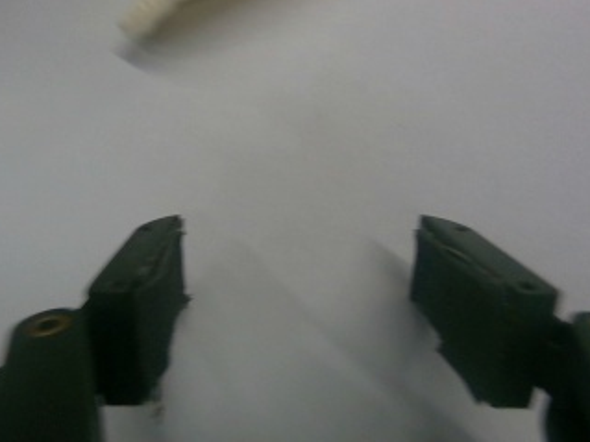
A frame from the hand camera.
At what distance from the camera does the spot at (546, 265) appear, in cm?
Roughly 12.5 cm from the viewpoint.
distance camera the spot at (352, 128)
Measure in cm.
Its depth is about 14.8 cm.
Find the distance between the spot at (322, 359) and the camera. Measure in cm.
Roughly 11.2 cm from the viewpoint.
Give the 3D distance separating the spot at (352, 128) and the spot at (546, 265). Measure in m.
I'd say 0.075 m.
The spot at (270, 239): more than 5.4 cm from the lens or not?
Yes.
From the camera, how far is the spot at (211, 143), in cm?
The depth is 14.3 cm.
